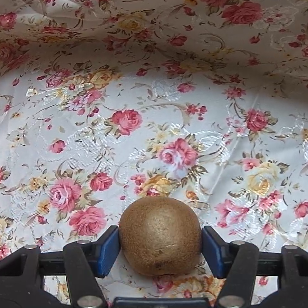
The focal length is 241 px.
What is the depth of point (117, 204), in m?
0.181
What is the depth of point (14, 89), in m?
0.208
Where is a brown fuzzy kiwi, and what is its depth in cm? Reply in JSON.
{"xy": [160, 236], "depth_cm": 12.3}
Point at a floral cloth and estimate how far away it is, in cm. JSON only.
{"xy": [127, 120], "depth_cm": 19.6}
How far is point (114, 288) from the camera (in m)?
0.167
